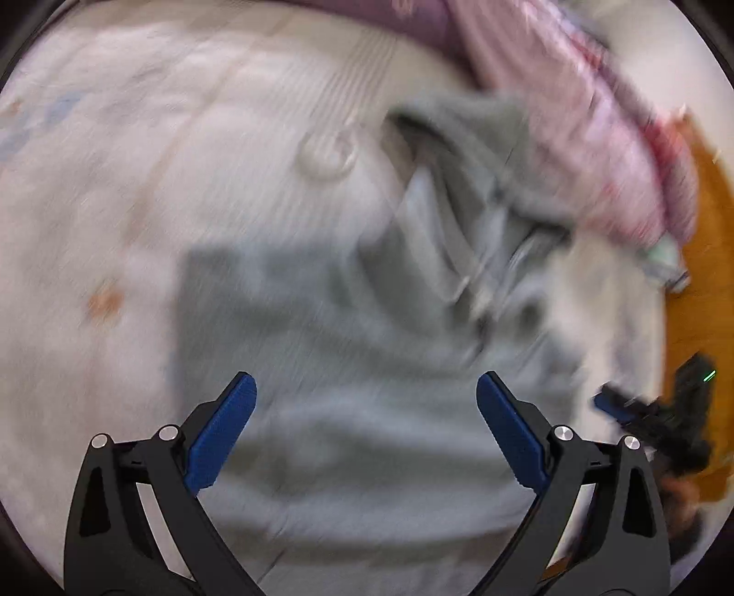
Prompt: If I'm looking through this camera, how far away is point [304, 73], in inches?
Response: 7.6 inches.

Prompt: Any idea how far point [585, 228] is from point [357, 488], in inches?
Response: 18.7 inches.

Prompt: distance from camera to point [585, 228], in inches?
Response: 13.6 inches.

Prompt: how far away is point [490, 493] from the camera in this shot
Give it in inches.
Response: 7.2 inches.

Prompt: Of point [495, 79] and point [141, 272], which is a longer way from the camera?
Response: Point [495, 79].

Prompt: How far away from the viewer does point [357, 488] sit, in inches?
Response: 6.1 inches.

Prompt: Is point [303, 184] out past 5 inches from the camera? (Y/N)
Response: Y.

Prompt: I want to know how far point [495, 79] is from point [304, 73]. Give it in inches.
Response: 10.0 inches.

